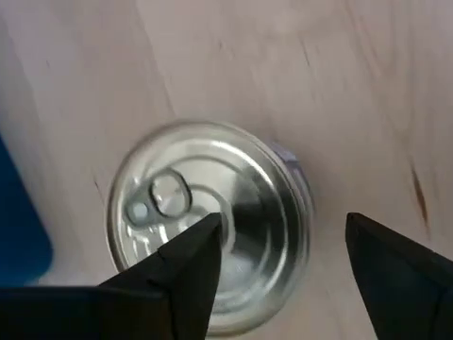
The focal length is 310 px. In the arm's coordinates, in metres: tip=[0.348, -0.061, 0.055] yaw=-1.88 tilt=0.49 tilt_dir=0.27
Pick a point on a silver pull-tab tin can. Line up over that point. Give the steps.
Silver pull-tab tin can: pixel (252, 203)
Where the gripper would land: (284, 225)
Offset right in the image ≈ -0.012 m
Offset up in the image ≈ 0.009 m
Image right, in the arm's axes = (cos(yaw), sin(yaw)) = (cos(-1.88), sin(-1.88)) = (-0.304, -0.953)
Image up, in the arm's axes = (-sin(yaw), cos(yaw)) = (0.953, -0.304)
Move = offset right × image right + offset up × image up = -0.012 × (-0.304, -0.953) + 0.009 × (0.953, -0.304) = (0.012, 0.009) m
Goal = tip + move = (0.348, -0.061) + (0.012, 0.009) = (0.360, -0.052) m
Length of the move = √(0.012² + 0.009²) = 0.015 m
Lined up already (within 0.02 m)? 0.015 < 0.02, so yes
